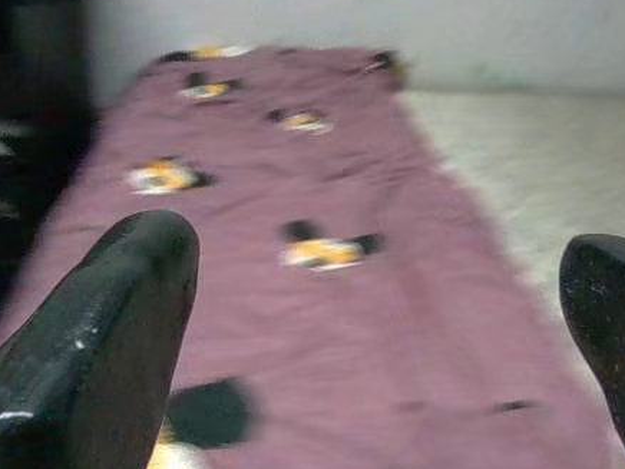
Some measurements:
The depth of the spot at pixel (x=318, y=267) is 29.0 inches.
Measured from the camera, the closer of the spot at pixel (x=327, y=286) and the spot at pixel (x=251, y=204) is the spot at pixel (x=327, y=286).
Of the spot at pixel (x=119, y=340) and the spot at pixel (x=503, y=376), the more distant from the viewpoint is the spot at pixel (x=503, y=376).
Comparing how far the spot at pixel (x=208, y=324) and the spot at pixel (x=191, y=455) are from the camera, the farther is the spot at pixel (x=208, y=324).
Taking depth into account, the spot at pixel (x=318, y=267) and the spot at pixel (x=119, y=340) are 26.3 inches apart.
